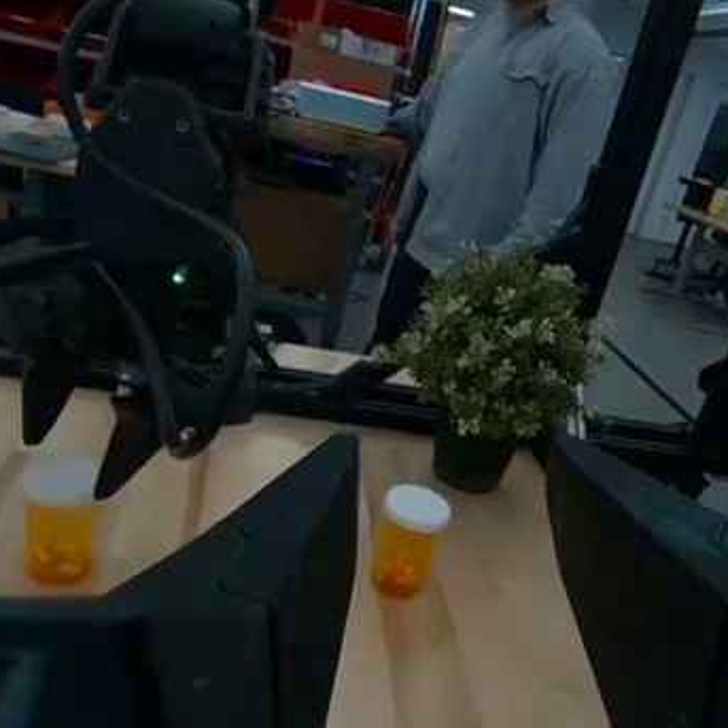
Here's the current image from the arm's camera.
<question>Of left or right, which half of the picture lacks the potted plant?</question>
<answer>left</answer>
<question>Is more or less of the potted plant found on the photo's left half than on its right half?</question>
<answer>less</answer>
<question>In a y-up frame laid over the photo, is the y component of the offset vector from the potted plant toward the orange white-capped bottle @ column 419, row 512 positive or negative?</question>
<answer>negative</answer>
